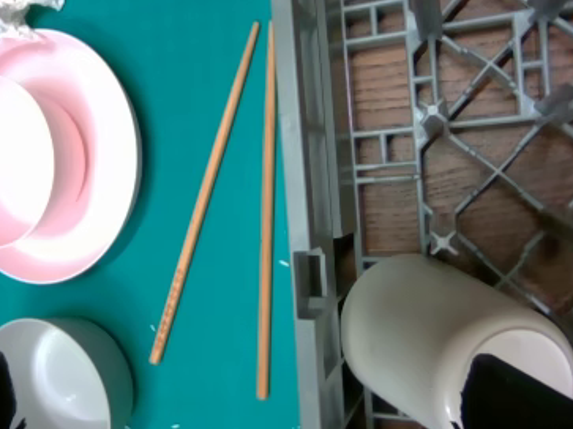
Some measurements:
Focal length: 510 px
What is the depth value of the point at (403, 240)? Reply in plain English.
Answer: It's 0.306 meters away.
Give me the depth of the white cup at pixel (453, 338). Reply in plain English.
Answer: The camera is 0.192 meters from the white cup at pixel (453, 338).
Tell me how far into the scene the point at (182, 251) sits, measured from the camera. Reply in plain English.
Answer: Approximately 0.344 meters.
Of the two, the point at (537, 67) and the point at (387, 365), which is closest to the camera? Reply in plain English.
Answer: the point at (387, 365)
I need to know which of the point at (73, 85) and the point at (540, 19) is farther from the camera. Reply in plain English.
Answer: The point at (73, 85) is the farther one.
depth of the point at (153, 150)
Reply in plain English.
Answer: It's roughly 0.350 meters from the lens.
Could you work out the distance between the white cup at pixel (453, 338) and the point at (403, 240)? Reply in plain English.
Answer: ~0.118 meters
